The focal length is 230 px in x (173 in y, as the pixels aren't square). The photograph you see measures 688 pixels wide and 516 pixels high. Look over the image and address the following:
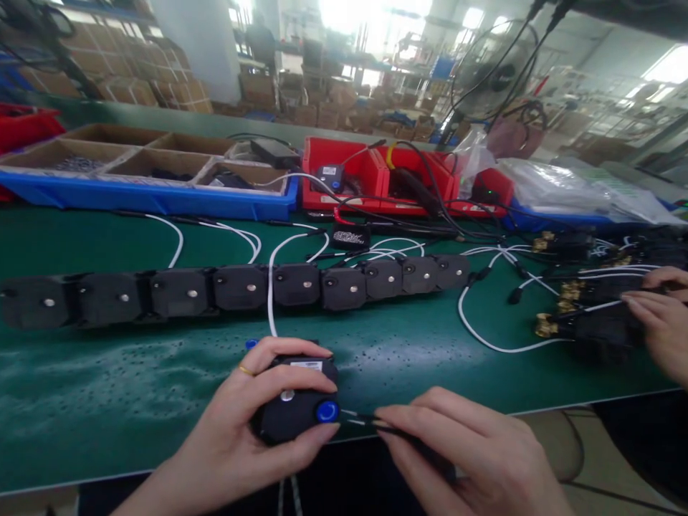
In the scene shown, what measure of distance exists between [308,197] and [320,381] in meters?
0.391

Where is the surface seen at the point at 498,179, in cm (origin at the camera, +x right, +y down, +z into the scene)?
(38.3, -25.8, 54.8)

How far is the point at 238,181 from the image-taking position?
0.401 metres

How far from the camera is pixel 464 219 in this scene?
20.01 inches

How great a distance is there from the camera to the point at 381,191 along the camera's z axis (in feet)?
1.497

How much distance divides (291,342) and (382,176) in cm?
42.1

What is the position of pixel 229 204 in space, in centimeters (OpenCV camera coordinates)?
(-18.8, -11.7, 39.1)

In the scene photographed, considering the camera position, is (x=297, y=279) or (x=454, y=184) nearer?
(x=297, y=279)

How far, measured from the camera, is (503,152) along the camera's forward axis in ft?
3.048

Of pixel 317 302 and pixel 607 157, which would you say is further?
pixel 607 157

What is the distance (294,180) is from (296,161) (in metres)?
0.045

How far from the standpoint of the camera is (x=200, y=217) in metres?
0.412

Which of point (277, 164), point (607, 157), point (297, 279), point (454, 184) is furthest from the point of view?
point (607, 157)

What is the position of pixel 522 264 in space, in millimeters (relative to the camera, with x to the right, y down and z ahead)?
(345, 17, 421)

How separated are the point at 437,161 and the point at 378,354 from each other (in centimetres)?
57.7

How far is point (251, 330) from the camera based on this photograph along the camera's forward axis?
0.913ft

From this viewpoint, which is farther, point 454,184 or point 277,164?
point 454,184

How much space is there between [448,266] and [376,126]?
171.93 inches

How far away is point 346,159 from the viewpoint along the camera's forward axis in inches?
22.07

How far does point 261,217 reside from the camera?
427 millimetres

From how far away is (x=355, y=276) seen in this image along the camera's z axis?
0.889 ft

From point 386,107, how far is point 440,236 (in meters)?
4.586

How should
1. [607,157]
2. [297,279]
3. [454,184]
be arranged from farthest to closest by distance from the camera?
[607,157] → [454,184] → [297,279]
